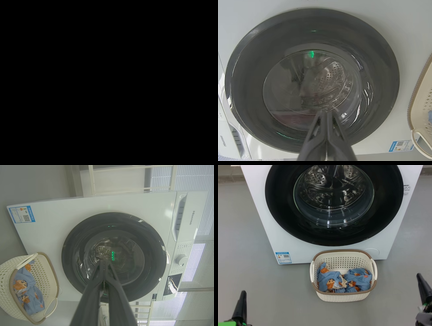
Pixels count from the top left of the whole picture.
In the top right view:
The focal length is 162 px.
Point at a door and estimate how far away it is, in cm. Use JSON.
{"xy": [242, 79], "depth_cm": 41.1}
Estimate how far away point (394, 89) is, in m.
0.46
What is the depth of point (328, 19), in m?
0.34
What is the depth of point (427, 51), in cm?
45.6
